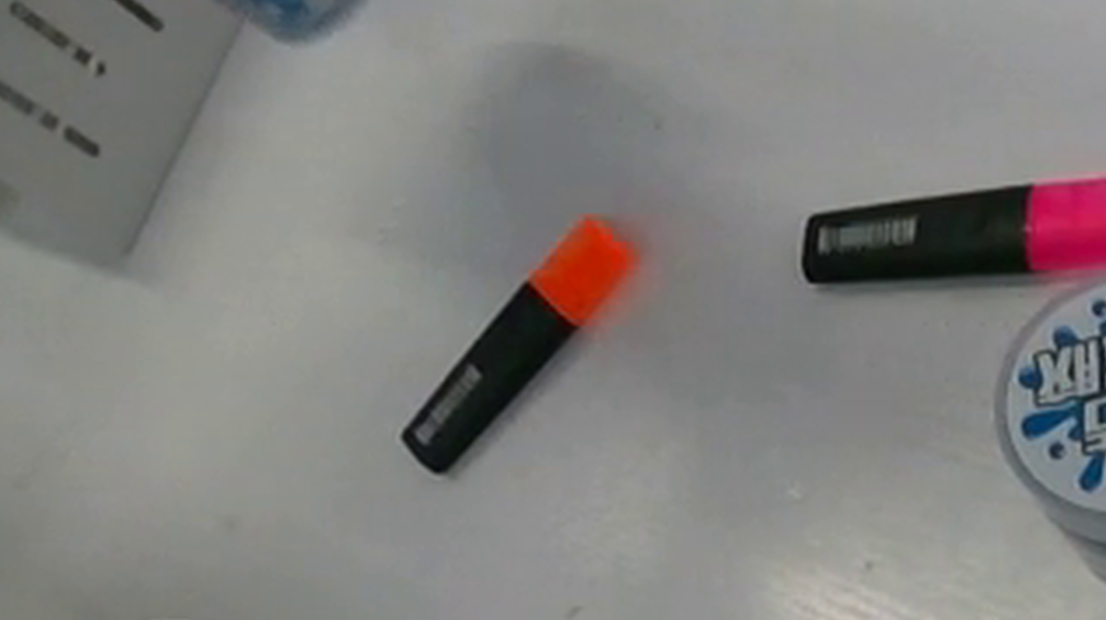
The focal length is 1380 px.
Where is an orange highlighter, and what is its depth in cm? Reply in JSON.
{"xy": [586, 267], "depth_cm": 47.3}
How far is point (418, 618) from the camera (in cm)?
47.9
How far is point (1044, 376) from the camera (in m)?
0.33
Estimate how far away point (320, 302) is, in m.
0.55
